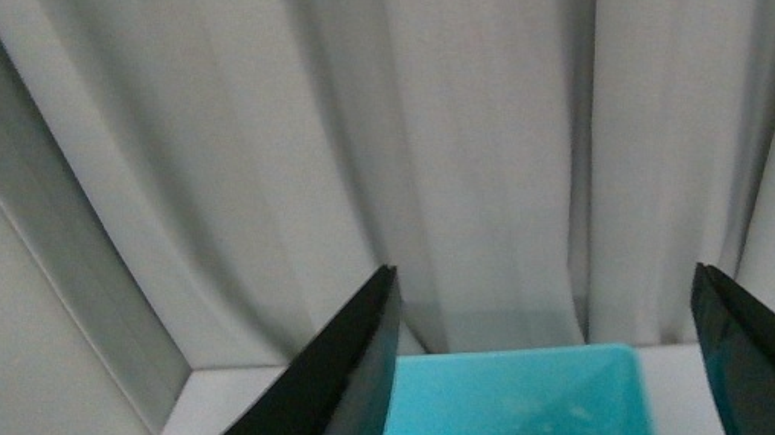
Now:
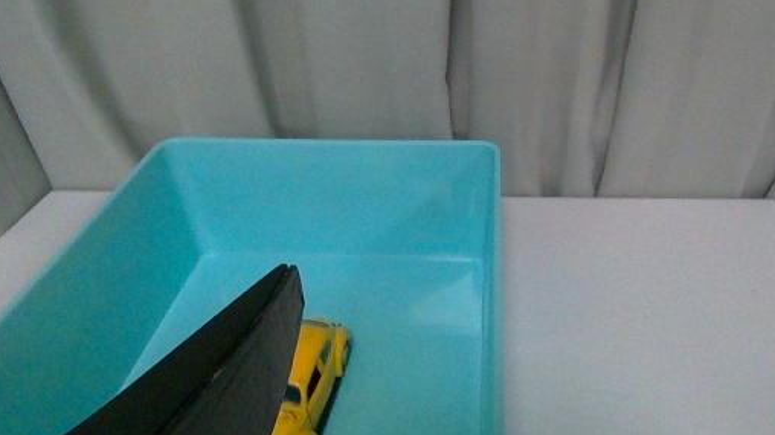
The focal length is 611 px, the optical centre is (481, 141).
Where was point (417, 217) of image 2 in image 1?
[553, 405]
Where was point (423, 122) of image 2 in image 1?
[545, 300]
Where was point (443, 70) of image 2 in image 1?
[564, 258]
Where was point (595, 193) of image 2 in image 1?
hidden
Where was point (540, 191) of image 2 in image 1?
[660, 337]
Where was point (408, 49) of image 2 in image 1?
[530, 246]
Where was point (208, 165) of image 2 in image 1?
hidden
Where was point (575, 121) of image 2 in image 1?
hidden
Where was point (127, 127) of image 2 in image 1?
[257, 316]
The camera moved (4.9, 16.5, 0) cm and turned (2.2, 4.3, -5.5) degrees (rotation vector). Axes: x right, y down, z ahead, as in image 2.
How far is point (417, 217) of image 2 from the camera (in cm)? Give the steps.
In image 1: (553, 405)
Lens distortion: small
Without the rotation = (553, 405) rotated by (-2.2, -4.3, 5.5) degrees = (481, 436)
Shift in y = 436 - 217 = 219 px
Pixels from centre = 436 - 141 = 295 px
Depth = (focal length * move down - pixels from centre * move ahead) / shift = (611 * 16.5 - 295 * 0) / 219 = (10081.5 - 0) / 219 = 10081.5 / 219 = 46.0 cm
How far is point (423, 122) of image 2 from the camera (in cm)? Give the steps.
In image 1: (545, 300)
Lens distortion: small
Without the rotation = (545, 300) rotated by (-2.2, -4.3, 5.5) degrees = (483, 328)
Shift in y = 328 - 122 = 206 px
Pixels from centre = 328 - 141 = 187 px
Depth = (focal length * move down - pixels from centre * move ahead) / shift = (611 * 16.5 - 187 * 0) / 206 = (10081.5 - 0) / 206 = 10081.5 / 206 = 48.9 cm
